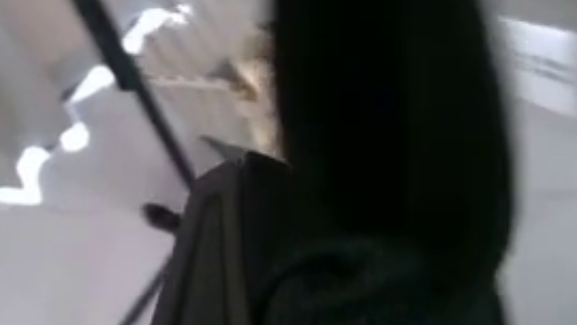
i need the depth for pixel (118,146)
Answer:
156 cm.
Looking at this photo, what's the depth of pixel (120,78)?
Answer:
95 cm.
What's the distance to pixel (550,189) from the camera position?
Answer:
123 cm.
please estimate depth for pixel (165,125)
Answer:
103 cm.
